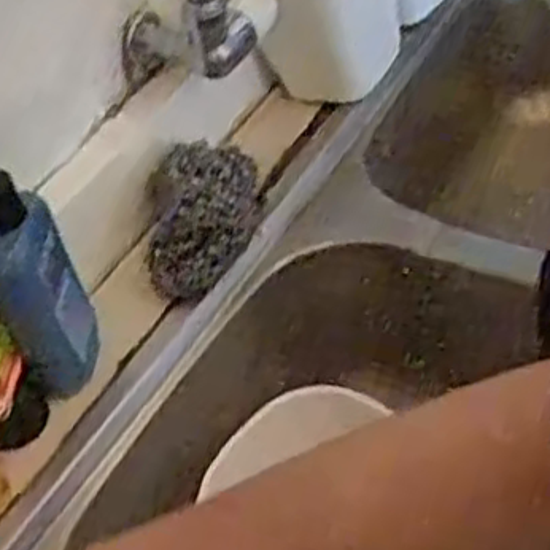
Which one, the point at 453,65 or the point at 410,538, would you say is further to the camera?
the point at 453,65

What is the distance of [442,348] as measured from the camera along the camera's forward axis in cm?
71.5

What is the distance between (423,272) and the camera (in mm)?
695

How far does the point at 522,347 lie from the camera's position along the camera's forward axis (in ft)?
2.289

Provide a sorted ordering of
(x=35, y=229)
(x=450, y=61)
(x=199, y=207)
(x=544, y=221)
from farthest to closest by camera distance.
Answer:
(x=544, y=221)
(x=450, y=61)
(x=199, y=207)
(x=35, y=229)

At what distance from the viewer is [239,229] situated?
68.2cm

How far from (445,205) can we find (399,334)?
261mm

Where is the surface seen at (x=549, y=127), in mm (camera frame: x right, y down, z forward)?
(243, -131, 924)

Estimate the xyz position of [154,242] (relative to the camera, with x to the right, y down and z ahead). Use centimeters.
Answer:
(-7.9, -2.1, 66.9)

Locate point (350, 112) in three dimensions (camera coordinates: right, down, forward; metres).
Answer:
(0.059, -0.128, 0.806)

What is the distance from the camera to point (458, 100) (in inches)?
34.48

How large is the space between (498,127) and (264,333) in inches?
12.67

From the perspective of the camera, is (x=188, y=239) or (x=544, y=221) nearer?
(x=188, y=239)

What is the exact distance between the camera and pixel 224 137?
77.9 centimetres

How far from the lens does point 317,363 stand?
73.8 cm

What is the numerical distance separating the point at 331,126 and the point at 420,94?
0.322ft

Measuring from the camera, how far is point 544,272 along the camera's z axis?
677 millimetres

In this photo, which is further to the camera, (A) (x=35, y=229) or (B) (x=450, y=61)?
(B) (x=450, y=61)

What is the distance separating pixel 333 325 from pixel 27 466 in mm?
237

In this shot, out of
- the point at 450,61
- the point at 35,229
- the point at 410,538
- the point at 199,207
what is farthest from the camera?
the point at 450,61

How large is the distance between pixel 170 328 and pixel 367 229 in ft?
0.510

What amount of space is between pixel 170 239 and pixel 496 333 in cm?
22.7

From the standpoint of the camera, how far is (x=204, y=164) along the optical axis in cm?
69.8
